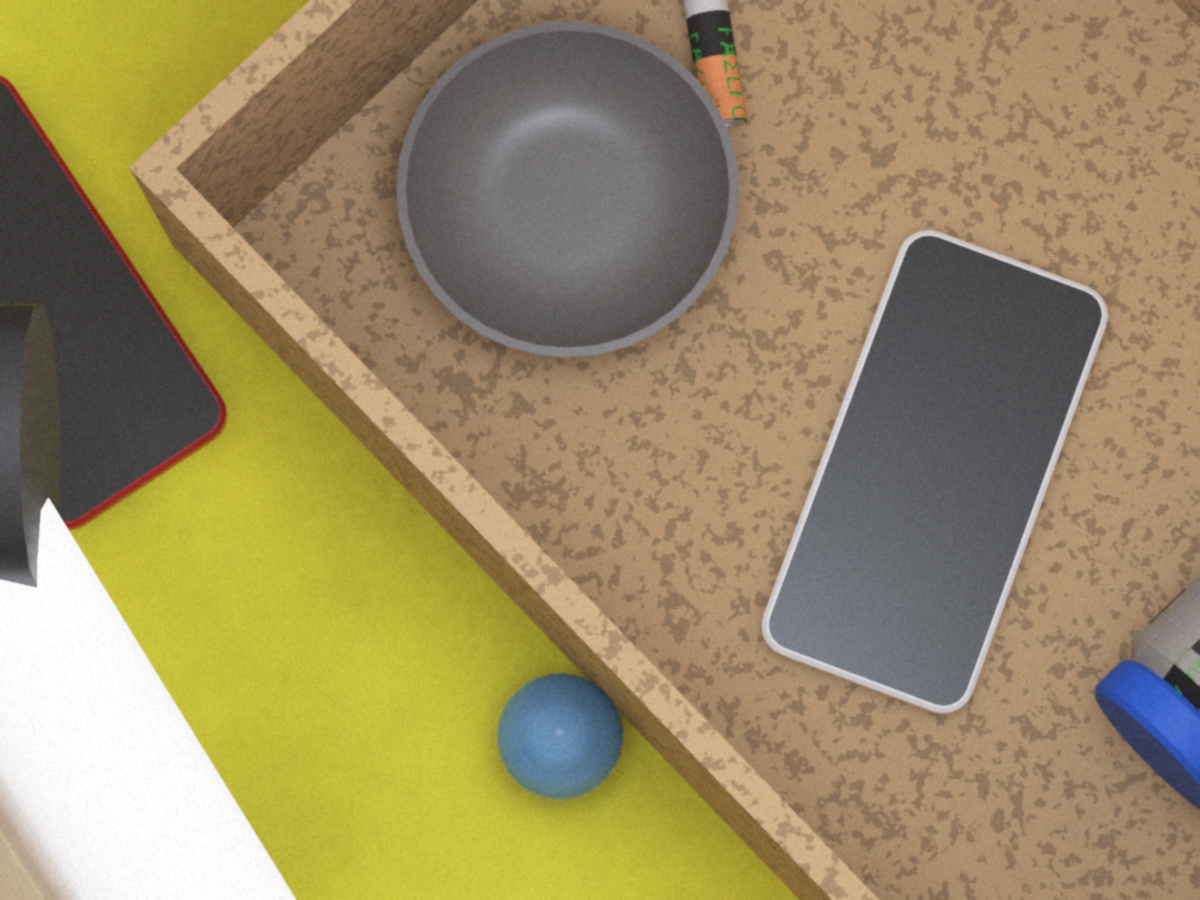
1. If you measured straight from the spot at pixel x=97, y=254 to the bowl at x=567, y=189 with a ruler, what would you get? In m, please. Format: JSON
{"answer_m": 0.15}
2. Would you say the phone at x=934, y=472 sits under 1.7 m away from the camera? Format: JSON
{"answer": true}
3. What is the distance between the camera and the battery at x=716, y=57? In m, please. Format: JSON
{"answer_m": 1.28}
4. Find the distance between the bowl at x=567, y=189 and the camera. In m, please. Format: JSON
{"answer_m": 1.28}
